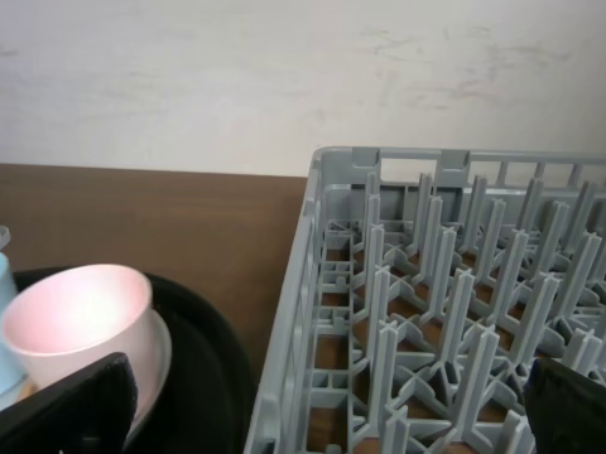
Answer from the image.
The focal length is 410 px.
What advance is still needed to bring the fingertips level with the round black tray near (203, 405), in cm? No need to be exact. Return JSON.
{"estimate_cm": 13}

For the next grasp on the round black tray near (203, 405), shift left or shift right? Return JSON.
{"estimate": "left"}

